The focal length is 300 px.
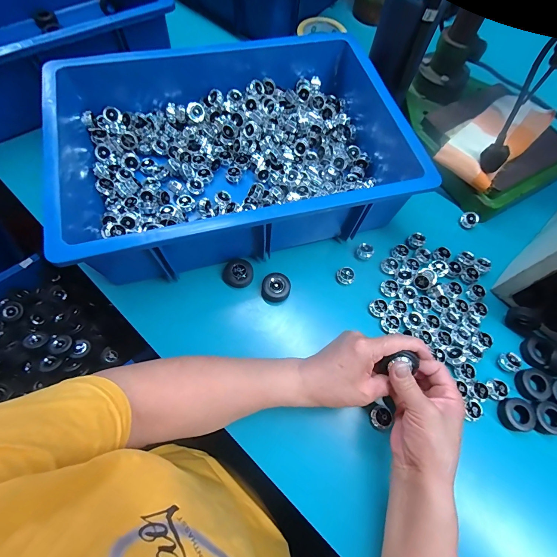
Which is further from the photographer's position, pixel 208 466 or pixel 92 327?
pixel 92 327

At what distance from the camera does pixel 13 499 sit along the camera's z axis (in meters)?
0.165

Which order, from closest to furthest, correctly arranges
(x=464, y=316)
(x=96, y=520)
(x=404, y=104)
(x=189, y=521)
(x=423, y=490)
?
(x=96, y=520) → (x=189, y=521) → (x=423, y=490) → (x=464, y=316) → (x=404, y=104)

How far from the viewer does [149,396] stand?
0.291 m

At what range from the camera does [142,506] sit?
212 millimetres

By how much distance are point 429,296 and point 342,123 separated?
0.312m

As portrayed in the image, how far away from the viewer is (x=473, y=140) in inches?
18.55

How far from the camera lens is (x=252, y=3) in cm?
59.3

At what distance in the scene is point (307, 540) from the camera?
471mm

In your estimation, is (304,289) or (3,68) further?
(3,68)

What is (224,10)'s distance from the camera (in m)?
0.667

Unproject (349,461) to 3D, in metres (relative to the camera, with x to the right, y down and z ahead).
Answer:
(0.083, 0.214, 0.340)

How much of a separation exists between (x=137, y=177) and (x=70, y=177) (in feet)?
0.287

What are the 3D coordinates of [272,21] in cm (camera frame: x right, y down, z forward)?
(-1.0, -50.3, 61.0)

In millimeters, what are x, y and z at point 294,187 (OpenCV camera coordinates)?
(24, -134, 452)

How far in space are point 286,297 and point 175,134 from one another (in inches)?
12.96

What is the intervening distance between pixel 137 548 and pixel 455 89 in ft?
2.450

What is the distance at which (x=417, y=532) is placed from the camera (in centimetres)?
25.3

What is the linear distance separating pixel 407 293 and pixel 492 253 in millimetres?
178

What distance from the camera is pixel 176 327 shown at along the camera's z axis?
0.420 m

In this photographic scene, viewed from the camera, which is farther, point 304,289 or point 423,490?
point 304,289

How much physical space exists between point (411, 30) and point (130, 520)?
0.637 meters

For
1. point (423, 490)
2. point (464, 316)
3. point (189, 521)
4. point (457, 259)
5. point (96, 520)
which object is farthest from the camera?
point (457, 259)
